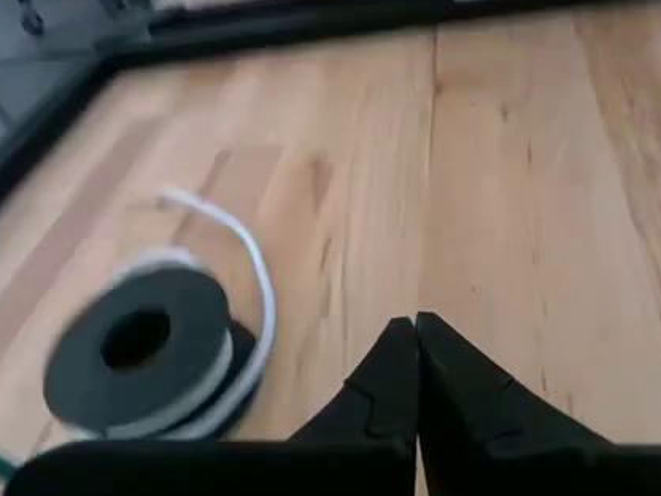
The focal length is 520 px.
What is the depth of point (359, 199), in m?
0.259
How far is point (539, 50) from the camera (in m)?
0.322
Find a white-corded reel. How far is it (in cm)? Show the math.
Location: (145, 348)
Edge pixels: (107, 290), (252, 392)
Apparent size = sqrt((252 - 107)^2 + (392 - 290)^2) = 177 px
Actual size ≈ 6.9 cm
Depth = focal length * actual size / apparent size = 520 * 6.9 / 177 = 20.3 cm
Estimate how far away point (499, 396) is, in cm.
6.8
